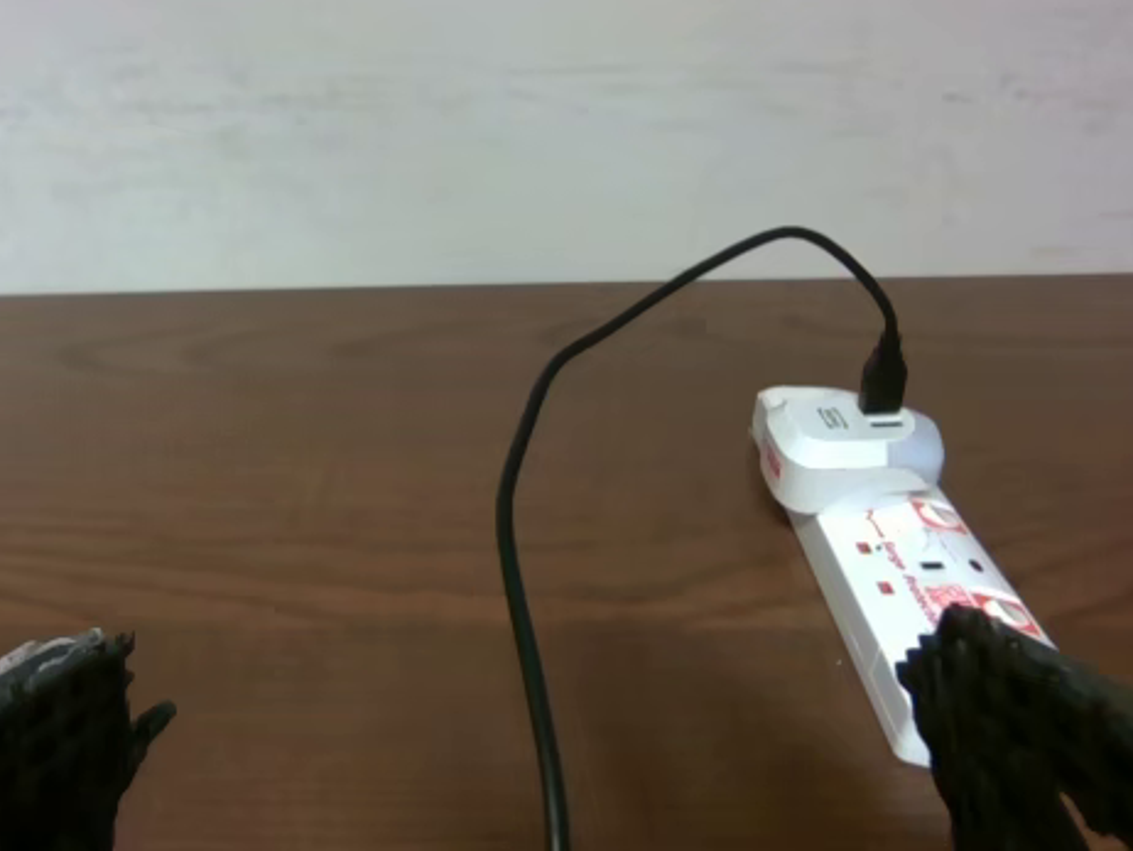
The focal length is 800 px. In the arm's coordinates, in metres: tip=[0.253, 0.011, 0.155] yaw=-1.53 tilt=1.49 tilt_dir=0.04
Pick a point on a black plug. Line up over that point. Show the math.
Black plug: at (884, 383)
Spot straight below the gripper: below the image
Offset right in the image ~ 0.156 m
Offset up in the image ~ 0.231 m
Image right, in the arm's axes = (cos(yaw), sin(yaw)) = (cos(-1.53), sin(-1.53)) = (0.041, -0.999)
Image up, in the arm's axes = (-sin(yaw), cos(yaw)) = (0.999, 0.041)
Move = offset right * image right + offset up * image up = 0.156 * (0.041, -0.999) + 0.231 * (0.999, 0.041) = (0.237, -0.146) m
Goal = tip + move = (0.253, 0.011) + (0.237, -0.146) = (0.490, -0.135) m
Distance to move = sqrt(0.237**2 + (-0.146)**2) = 0.278 m
Lined up already (within 0.02 m)? 0.278 >= 0.02, so no
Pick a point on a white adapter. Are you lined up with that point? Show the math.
White adapter: at (849, 462)
Spot straight below the gripper: below the image
Offset right in the image ~ 0.138 m
Offset up in the image ~ 0.210 m
Image right, in the arm's axes = (cos(yaw), sin(yaw)) = (cos(-1.53), sin(-1.53)) = (0.041, -0.999)
Image up, in the arm's axes = (-sin(yaw), cos(yaw)) = (0.999, 0.041)
Move = offset right * image right + offset up * image up = 0.138 * (0.041, -0.999) + 0.210 * (0.999, 0.041) = (0.215, -0.129) m
Goal = tip + move = (0.253, 0.011) + (0.215, -0.129) = (0.468, -0.118) m
Distance to move = sqrt(0.215**2 + (-0.129)**2) = 0.251 m
Lined up (within 0.02 m)? 0.251 >= 0.02, so no
